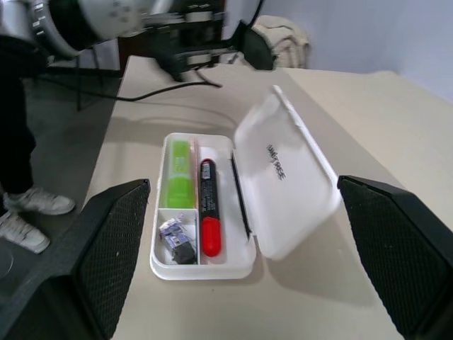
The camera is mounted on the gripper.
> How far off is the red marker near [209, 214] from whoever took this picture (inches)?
10.3 inches
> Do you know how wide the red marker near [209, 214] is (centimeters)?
1.8 centimeters
